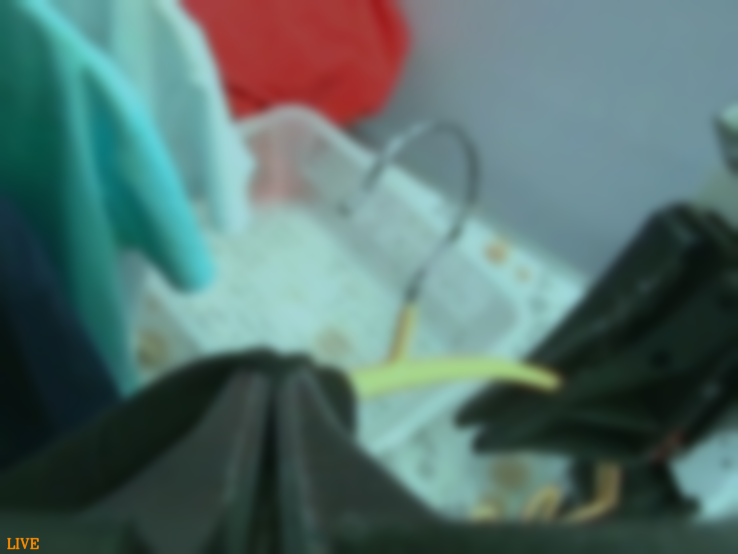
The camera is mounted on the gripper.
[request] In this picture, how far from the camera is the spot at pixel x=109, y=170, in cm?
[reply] 41.1 cm
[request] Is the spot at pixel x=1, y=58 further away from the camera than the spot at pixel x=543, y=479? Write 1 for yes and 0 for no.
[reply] 0
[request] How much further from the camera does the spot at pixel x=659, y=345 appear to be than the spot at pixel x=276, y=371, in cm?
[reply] 19.0 cm
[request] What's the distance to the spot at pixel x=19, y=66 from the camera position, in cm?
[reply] 36.1 cm
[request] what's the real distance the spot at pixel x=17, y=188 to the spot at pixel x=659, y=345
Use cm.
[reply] 34.3 cm
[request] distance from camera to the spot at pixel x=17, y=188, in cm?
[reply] 43.5 cm
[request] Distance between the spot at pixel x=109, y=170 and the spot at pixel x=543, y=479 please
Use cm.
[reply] 51.4 cm
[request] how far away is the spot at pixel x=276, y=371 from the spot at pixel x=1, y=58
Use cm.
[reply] 30.1 cm
